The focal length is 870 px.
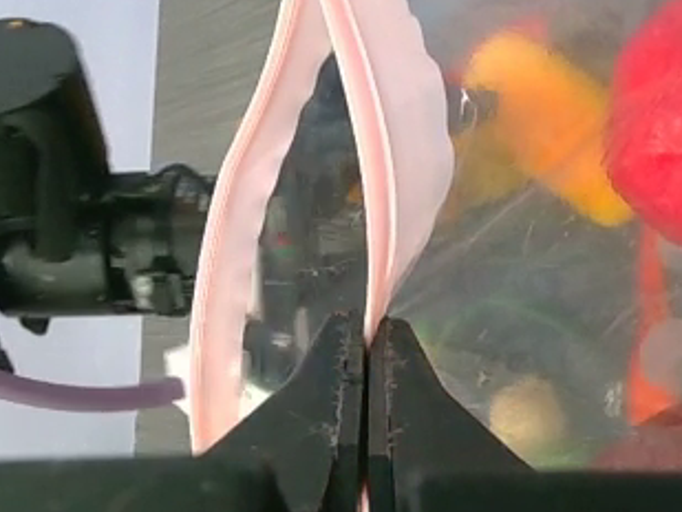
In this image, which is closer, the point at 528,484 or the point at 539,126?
the point at 528,484

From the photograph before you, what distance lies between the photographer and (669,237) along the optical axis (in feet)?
0.776

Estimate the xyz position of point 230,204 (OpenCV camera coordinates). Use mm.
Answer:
(-21, -10, 165)

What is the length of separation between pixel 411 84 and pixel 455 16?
1.56 inches

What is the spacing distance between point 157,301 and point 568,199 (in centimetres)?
19.1

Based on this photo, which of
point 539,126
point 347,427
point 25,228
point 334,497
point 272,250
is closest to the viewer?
point 334,497

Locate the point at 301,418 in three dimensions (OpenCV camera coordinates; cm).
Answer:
(-0.4, 1.8, 9.6)

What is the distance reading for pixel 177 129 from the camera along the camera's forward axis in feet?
2.891

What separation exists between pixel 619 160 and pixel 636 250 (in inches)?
1.00

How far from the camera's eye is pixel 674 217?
0.774 feet

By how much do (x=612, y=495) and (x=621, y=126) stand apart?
0.204m

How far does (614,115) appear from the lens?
0.222m

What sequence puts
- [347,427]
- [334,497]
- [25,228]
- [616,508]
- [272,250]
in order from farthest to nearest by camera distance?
[25,228] → [272,250] → [347,427] → [334,497] → [616,508]

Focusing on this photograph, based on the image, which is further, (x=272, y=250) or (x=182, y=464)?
(x=272, y=250)

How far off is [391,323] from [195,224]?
21.4cm

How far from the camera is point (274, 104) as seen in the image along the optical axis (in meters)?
0.158

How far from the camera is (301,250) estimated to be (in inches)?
6.65

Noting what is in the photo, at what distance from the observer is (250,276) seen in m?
0.169

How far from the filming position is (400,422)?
94mm

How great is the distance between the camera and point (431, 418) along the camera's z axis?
0.095 metres

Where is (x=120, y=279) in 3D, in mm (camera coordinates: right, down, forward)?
(-87, 9, 349)

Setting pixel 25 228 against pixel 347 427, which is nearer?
pixel 347 427
